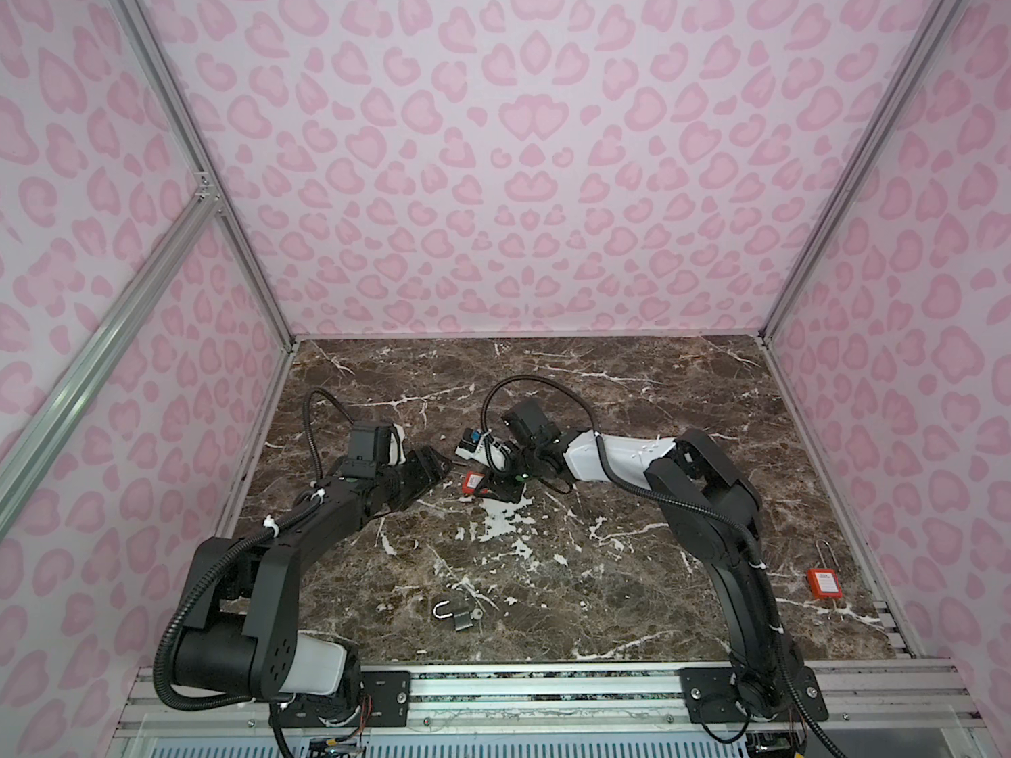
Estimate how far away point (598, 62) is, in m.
0.827
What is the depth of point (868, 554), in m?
0.932
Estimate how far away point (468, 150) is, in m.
0.932
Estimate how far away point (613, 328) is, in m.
1.258
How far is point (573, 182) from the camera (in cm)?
97.6
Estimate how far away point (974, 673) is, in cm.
74.6
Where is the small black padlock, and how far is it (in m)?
(462, 621), 0.811 m
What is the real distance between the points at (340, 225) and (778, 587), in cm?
105.6
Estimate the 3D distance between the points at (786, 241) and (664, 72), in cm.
46.3
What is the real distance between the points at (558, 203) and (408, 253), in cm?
33.5
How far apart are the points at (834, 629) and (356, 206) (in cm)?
112.6
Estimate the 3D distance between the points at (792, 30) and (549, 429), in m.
0.729
